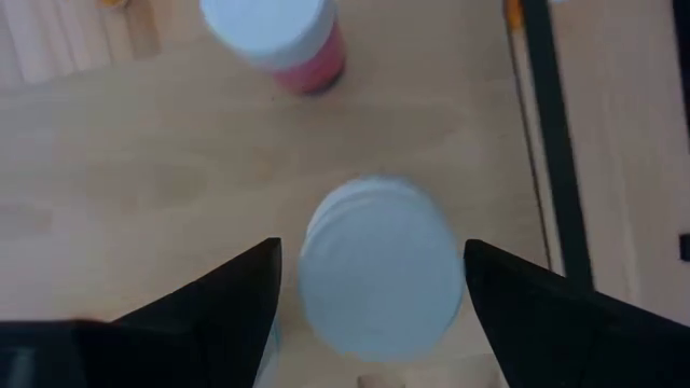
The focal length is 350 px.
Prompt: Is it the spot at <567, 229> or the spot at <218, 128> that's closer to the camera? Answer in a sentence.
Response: The spot at <567, 229> is the nearer one.

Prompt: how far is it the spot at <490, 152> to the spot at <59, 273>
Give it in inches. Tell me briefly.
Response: About 10 in.

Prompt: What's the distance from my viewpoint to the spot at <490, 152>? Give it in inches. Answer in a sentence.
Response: The depth is 7 in.

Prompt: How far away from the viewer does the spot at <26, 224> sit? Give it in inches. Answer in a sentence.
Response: It's roughly 8 in from the lens.

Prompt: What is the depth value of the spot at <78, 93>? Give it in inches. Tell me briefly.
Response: Roughly 7 in.

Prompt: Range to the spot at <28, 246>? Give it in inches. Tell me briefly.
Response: Roughly 8 in.

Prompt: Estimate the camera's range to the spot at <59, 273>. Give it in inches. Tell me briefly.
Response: Roughly 8 in.

